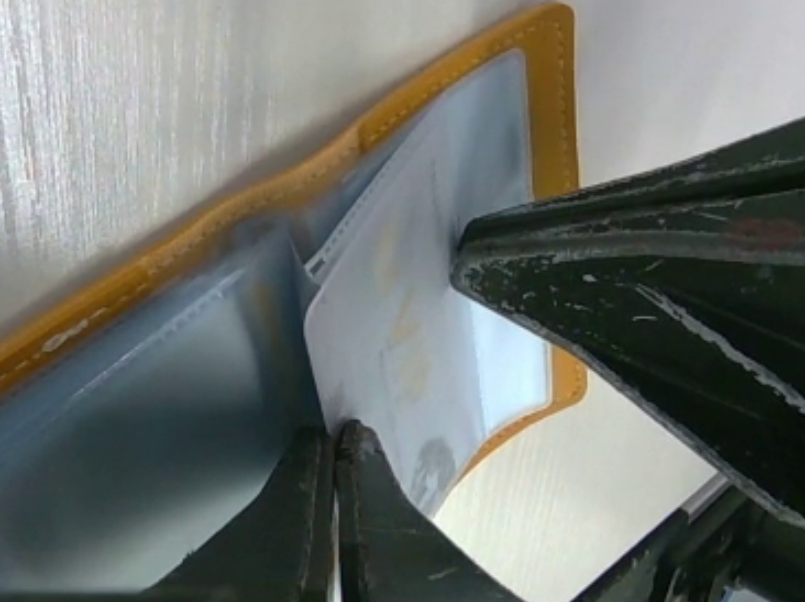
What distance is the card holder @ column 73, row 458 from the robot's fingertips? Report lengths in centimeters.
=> 4.7 centimeters
